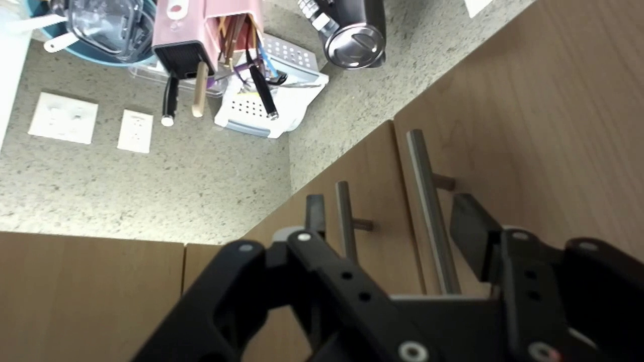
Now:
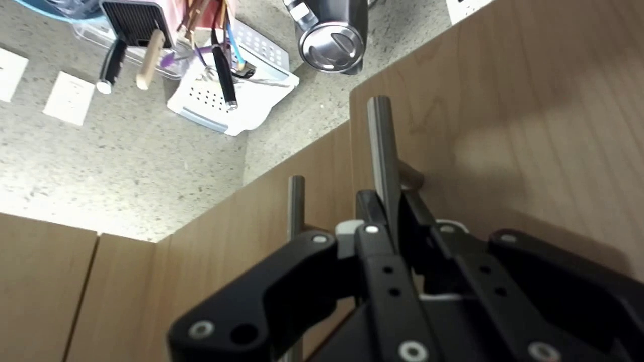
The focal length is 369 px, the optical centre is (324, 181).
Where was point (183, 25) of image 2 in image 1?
[222, 54]
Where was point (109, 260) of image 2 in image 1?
[196, 265]
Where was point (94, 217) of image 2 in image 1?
[172, 230]
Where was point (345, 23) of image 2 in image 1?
[363, 23]
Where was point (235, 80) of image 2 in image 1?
[271, 88]
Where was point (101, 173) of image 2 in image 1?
[171, 191]
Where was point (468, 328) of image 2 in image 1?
on the gripper
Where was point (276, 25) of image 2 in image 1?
[300, 31]
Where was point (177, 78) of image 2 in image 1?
[219, 95]
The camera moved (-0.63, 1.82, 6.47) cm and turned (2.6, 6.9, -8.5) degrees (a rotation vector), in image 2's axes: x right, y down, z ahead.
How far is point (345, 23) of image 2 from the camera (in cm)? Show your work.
In image 1: (363, 23)
Lens distortion: small
Without the rotation = (363, 23) rotated by (-2.6, -6.9, 8.5) degrees = (339, 48)
Shift in y = 48 - 23 = 25 px
Pixels from centre = 48 - 181 = -133 px
Depth = (focal length * move down - pixels from centre * move ahead) / shift = (369 * 1.82 - (-133) * 6.47) / 25 = (671.58 - (-860.51)) / 25 = 1532.09 / 25 = 61.3 cm
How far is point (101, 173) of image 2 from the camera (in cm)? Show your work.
In image 1: (171, 191)
Lens distortion: small
Without the rotation = (171, 191) rotated by (-2.6, -6.9, 8.5) degrees = (115, 181)
Shift in x = 115 - 101 = 14 px
Pixels from centre = 115 - 324 = -209 px
Depth = (focal length * move right - pixels from centre * move ahead) / shift = (369 * (-0.63) - (-209) * 6.47) / 14 = (-232.47 - (-1352.23)) / 14 = 1119.76 / 14 = 80.0 cm
